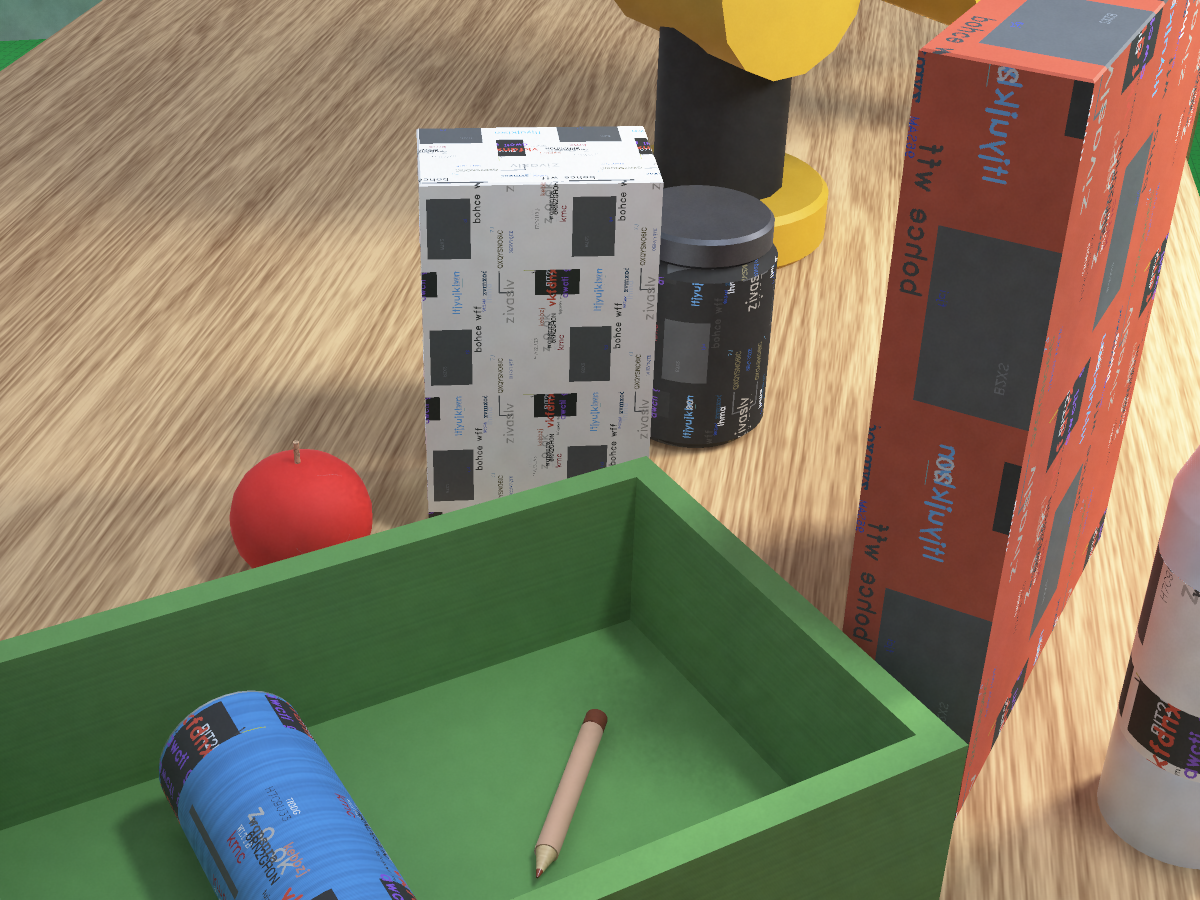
Question: Estimate the camera's range to the jar at (712, 316). Use centimeters. Roughly is fine. Number only.
Answer: 80

Question: Between point (456, 418) and the jar at (712, 316), what's the distance? Use centimeters. Roughly is fine. Number only.
Answer: 14

Question: Estimate the distance between the camera and the box at (1013, 335). Use centimeters. Roughly is fine. Number only.
Answer: 52

